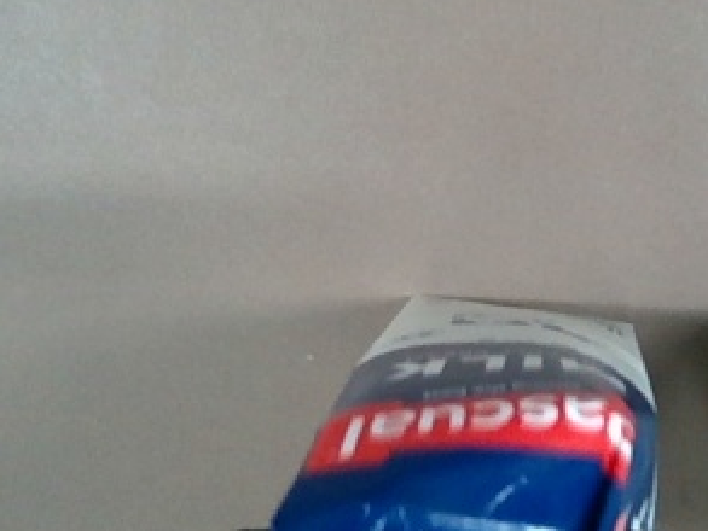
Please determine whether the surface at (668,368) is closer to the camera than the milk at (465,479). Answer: no
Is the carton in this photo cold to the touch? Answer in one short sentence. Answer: I can't tell how cold the carton is from a photo.
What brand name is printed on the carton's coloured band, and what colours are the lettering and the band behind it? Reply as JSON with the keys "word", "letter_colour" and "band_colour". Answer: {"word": "Pascual", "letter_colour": "white", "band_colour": "red"}
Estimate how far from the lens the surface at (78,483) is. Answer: 34.8 centimeters
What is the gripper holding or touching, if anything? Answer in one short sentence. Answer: The gripper can't be clearly seen here, so I can't tell whether it is holding or touching anything.
